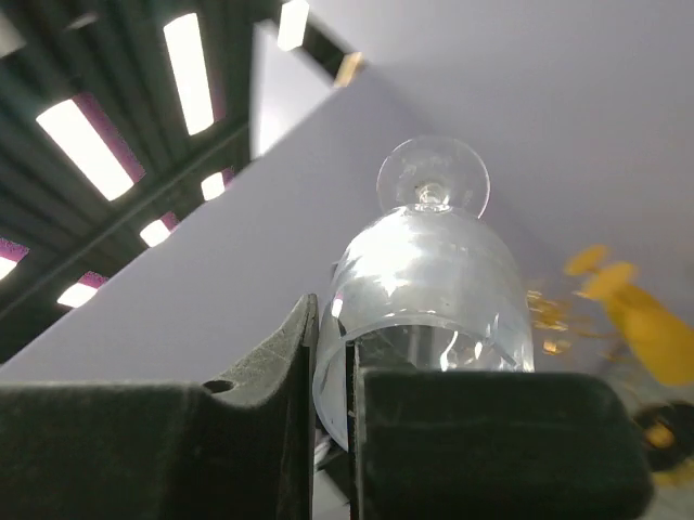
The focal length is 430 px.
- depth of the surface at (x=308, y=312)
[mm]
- 123 mm
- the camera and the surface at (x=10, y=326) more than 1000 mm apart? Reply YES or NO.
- YES
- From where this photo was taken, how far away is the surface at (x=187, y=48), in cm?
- 286.6 cm
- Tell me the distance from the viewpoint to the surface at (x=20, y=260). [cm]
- 309.6 cm
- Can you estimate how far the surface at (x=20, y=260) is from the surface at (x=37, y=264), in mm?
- 157 mm
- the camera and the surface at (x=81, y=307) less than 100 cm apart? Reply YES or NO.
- YES
